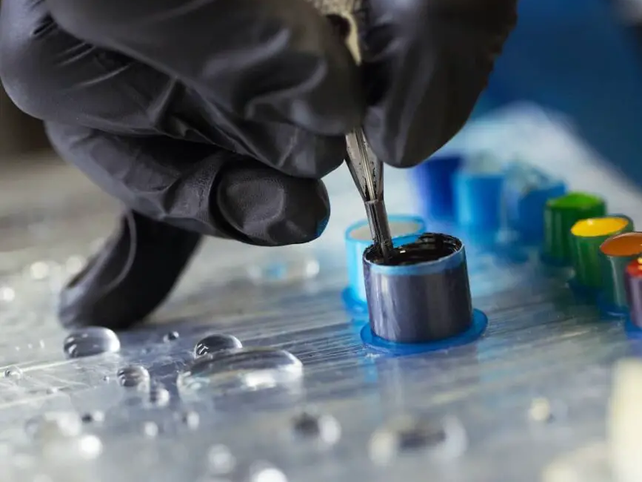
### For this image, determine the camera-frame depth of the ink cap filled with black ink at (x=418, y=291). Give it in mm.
171

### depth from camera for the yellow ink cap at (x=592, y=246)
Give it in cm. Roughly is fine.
18

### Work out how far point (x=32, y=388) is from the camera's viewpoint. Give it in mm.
178

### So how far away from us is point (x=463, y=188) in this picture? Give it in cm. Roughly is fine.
22

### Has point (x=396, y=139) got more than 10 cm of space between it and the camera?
Yes.

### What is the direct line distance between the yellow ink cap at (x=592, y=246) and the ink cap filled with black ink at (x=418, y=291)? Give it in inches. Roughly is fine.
1

